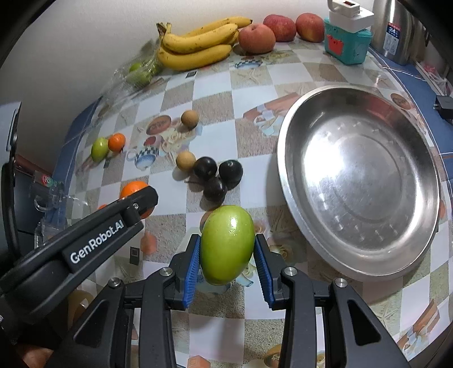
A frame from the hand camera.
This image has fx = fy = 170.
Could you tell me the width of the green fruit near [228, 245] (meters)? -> Roughly 0.035 m.
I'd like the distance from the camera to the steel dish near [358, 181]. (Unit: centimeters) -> Close to 15.5 cm.
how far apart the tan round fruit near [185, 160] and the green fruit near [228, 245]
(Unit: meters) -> 0.132 m or so.
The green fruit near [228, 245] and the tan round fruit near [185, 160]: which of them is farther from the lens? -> The tan round fruit.
